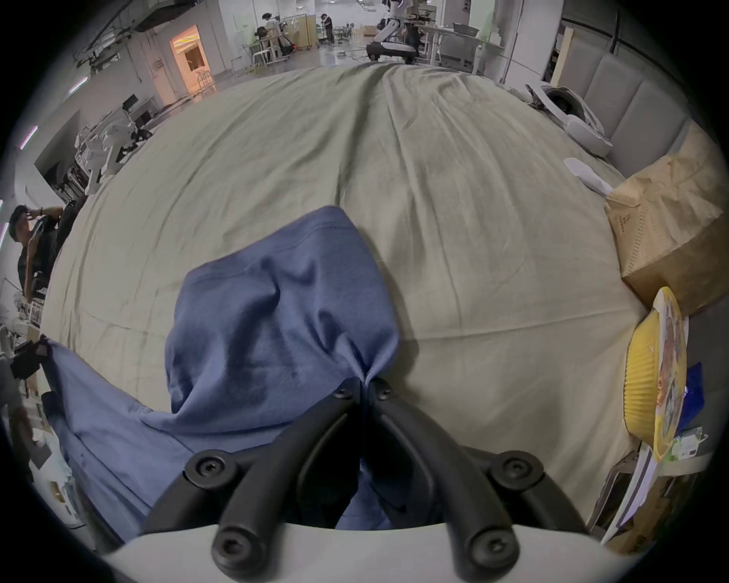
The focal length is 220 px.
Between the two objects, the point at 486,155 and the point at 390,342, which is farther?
the point at 486,155

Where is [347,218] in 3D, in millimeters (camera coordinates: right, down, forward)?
(-11, -49, 138)

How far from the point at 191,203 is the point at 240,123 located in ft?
0.600

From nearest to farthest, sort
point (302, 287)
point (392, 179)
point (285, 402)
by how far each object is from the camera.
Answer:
point (285, 402)
point (302, 287)
point (392, 179)

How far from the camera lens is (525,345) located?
112 mm

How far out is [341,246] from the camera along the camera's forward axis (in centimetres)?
13.0

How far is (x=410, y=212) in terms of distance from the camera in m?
0.148

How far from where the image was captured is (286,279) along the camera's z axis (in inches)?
5.08

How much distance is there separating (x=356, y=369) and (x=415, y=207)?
0.119 m

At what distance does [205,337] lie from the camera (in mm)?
112

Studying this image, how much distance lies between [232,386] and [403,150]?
0.767 feet

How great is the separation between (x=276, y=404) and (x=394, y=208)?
0.149 m

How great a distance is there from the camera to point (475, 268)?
0.131 metres

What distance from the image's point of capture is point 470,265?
13.2 cm

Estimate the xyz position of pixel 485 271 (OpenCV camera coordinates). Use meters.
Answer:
(0.081, -0.014, 0.130)

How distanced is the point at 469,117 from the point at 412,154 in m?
0.164

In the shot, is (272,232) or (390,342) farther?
(272,232)

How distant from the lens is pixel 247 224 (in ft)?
0.486

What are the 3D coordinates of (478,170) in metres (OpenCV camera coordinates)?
(0.109, -0.117, 0.168)

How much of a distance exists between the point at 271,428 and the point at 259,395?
0.069ft

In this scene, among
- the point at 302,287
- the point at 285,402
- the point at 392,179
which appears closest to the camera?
the point at 285,402

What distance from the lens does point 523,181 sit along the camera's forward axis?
166 mm
